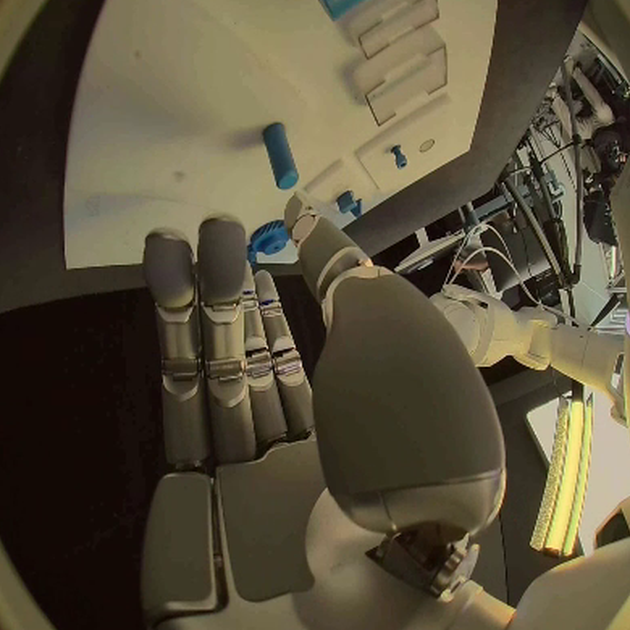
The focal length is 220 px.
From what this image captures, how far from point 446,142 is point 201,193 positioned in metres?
0.30

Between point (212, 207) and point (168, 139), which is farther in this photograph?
point (212, 207)

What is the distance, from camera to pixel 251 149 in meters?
0.15

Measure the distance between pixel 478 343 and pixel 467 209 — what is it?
3.993ft

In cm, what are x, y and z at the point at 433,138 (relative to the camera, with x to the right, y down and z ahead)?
(14.3, -17.3, 20.5)

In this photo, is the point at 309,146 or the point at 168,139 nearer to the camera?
the point at 168,139

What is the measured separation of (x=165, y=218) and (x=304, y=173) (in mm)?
144

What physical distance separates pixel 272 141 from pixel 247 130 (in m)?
0.02

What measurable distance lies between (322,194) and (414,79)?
15.5 cm

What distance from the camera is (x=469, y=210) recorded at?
43.27 inches

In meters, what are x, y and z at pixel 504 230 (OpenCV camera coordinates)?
(1.297, -0.466, 1.089)

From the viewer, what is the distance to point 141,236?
6.77 inches

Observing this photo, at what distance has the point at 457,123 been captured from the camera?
190 mm

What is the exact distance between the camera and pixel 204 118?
10.9 cm

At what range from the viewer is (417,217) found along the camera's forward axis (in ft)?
1.72

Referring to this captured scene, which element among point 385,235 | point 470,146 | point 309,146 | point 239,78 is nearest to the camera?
point 239,78

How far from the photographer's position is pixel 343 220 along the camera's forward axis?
0.35m

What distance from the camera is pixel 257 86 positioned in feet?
0.35

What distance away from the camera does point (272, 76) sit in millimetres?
104

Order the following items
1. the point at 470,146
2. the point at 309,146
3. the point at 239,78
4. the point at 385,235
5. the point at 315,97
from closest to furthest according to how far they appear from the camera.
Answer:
1. the point at 239,78
2. the point at 315,97
3. the point at 309,146
4. the point at 470,146
5. the point at 385,235

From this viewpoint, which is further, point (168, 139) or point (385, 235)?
point (385, 235)

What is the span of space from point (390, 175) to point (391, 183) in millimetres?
29

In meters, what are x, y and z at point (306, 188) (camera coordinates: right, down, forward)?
(-0.011, -0.117, 0.233)
